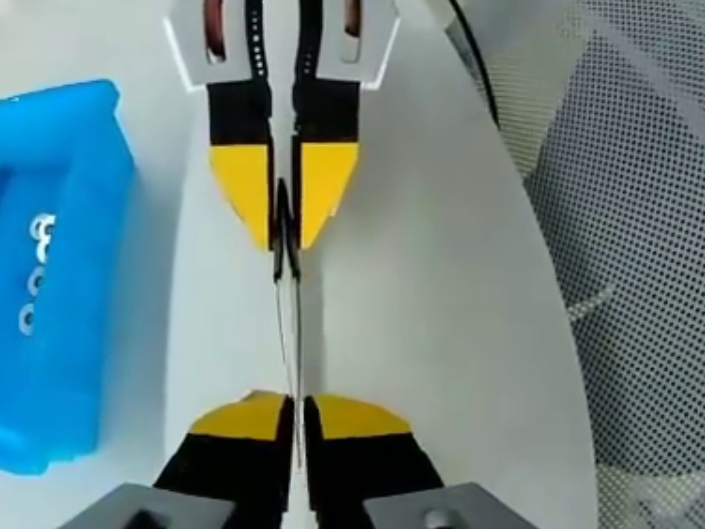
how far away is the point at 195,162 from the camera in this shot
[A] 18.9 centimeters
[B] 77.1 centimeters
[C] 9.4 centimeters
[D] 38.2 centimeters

[A]

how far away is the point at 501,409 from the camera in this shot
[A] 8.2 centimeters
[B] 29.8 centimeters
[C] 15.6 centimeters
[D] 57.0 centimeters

[C]

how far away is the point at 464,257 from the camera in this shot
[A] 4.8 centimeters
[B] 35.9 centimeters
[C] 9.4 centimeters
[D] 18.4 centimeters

[D]

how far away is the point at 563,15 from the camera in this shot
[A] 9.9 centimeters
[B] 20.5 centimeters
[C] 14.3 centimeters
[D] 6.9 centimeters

[B]

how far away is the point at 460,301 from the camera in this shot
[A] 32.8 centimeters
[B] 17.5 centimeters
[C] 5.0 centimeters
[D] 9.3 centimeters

[B]

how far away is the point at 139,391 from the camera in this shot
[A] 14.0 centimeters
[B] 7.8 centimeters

[A]

